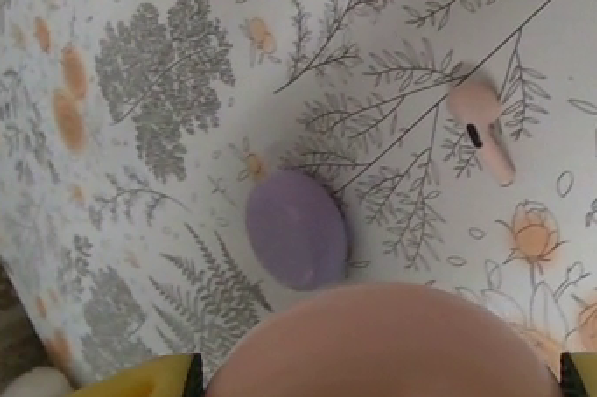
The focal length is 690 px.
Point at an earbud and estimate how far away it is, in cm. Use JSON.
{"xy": [471, 104], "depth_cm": 19.9}
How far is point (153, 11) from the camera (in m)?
0.322
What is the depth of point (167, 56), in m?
0.324
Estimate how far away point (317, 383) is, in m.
0.081
